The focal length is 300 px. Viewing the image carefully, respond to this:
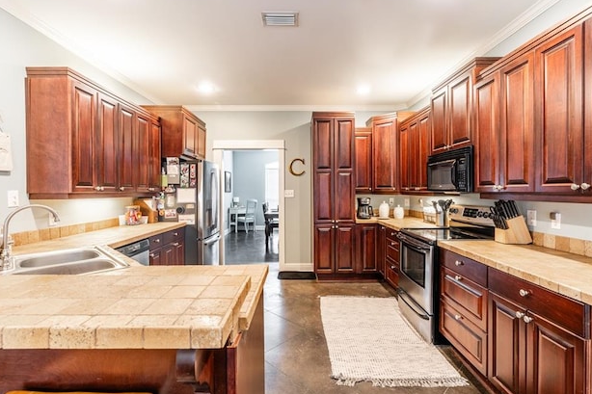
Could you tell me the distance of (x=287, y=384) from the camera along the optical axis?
2092mm

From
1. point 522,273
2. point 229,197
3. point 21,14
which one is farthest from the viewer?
point 229,197

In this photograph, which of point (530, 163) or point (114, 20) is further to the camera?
point (114, 20)

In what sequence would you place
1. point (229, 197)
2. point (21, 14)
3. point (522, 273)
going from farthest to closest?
point (229, 197) > point (21, 14) > point (522, 273)

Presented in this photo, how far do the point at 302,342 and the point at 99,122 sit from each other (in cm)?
269

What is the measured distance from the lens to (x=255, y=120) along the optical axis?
4839 mm

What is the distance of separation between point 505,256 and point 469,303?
0.44 metres

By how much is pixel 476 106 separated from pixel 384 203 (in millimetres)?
2188

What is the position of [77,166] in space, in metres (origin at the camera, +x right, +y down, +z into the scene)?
(-1.77, -0.25, 2.44)

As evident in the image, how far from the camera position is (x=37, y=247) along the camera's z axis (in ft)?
7.40

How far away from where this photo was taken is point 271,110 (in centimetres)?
483

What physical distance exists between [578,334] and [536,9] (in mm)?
2357

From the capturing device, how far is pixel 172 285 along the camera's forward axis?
3.06ft

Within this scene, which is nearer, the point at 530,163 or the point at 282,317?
the point at 530,163

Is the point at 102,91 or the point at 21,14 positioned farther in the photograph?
the point at 102,91

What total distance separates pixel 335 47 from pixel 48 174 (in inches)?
106

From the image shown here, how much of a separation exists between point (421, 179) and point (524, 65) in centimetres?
187

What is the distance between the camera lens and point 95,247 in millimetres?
2210

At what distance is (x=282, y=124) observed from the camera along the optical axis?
4.83m

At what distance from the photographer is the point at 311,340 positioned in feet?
8.75

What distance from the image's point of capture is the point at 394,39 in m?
2.73

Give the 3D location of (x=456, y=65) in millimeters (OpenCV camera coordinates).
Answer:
(1818, -1485, 3331)

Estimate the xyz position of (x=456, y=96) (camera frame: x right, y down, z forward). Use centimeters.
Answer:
(147, -92, 270)
